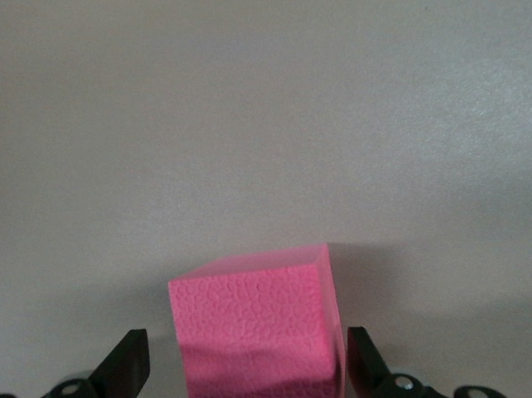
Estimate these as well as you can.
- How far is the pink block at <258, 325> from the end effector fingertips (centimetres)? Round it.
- The pink block at <258, 325> is located 4 centimetres from the end effector's fingertips.
